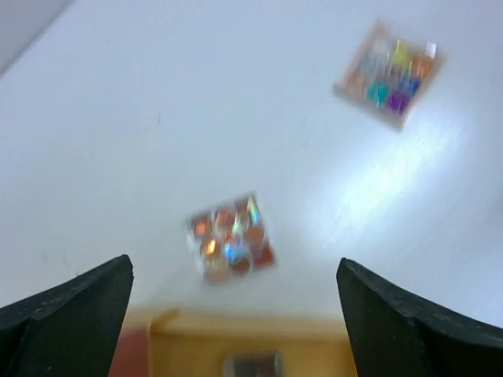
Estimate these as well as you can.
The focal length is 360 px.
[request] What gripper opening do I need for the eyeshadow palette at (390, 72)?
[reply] About 6.6cm, judging by the image.
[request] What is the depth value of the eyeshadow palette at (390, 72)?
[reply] Looks like 31.3cm.
